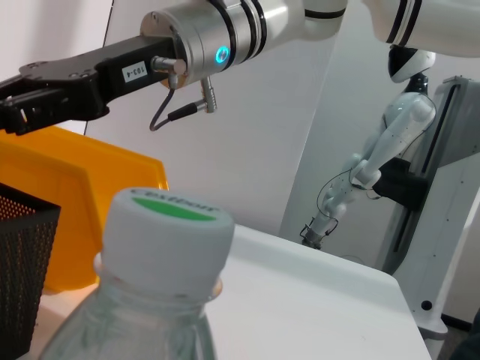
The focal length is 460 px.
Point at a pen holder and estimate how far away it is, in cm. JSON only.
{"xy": [19, 263], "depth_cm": 28.4}
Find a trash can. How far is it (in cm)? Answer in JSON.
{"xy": [97, 172], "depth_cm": 51.8}
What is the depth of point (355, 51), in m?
2.449
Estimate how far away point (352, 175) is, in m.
1.849
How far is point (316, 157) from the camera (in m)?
2.556
